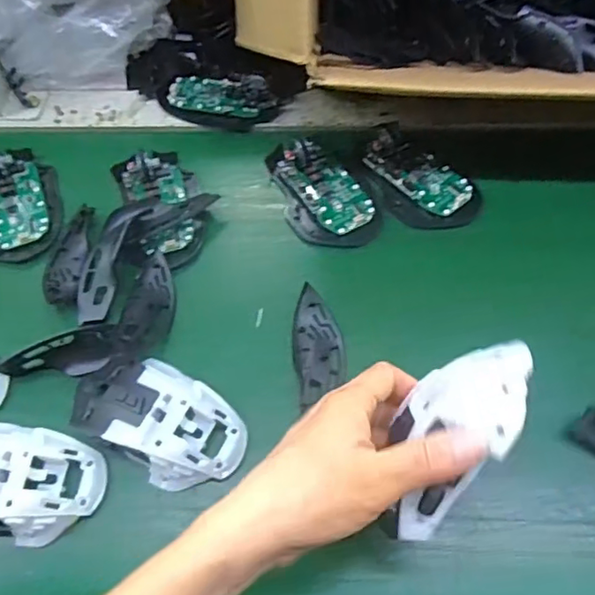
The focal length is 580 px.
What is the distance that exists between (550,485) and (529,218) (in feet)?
0.673

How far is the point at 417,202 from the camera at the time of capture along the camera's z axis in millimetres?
466

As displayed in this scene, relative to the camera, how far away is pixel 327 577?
13.72 inches

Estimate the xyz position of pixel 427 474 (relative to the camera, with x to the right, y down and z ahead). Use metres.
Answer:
(0.058, 0.078, 0.256)

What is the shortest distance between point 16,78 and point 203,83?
178 millimetres

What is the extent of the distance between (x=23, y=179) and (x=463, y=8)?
384mm

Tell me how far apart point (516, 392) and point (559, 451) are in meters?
0.129

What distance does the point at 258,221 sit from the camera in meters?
0.467

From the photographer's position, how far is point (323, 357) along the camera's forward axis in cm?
39.3

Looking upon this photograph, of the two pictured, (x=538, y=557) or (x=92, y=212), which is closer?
(x=538, y=557)

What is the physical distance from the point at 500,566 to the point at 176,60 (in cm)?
50.1

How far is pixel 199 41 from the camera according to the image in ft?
1.880

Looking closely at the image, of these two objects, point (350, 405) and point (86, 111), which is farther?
point (86, 111)

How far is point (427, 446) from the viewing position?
0.260 metres

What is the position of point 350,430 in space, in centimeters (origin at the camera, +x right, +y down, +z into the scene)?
(2.5, 6.3, 27.4)

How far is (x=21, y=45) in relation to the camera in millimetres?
545

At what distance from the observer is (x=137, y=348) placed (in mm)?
394

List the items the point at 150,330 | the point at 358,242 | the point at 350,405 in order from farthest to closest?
the point at 358,242
the point at 150,330
the point at 350,405

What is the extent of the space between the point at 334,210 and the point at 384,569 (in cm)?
26.1

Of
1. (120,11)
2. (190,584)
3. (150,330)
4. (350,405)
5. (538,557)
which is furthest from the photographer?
(120,11)

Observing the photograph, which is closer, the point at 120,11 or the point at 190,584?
the point at 190,584

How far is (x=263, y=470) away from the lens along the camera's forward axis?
0.270 metres

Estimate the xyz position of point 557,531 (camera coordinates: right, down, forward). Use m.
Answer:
(0.154, 0.139, 0.344)
